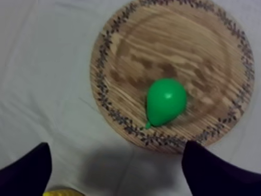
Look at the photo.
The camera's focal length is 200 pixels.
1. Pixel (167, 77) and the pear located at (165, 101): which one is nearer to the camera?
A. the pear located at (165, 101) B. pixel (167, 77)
A. the pear located at (165, 101)
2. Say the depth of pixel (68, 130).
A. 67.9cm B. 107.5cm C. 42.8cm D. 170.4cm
C. 42.8cm
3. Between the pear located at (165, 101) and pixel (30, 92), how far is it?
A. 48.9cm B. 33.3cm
B. 33.3cm
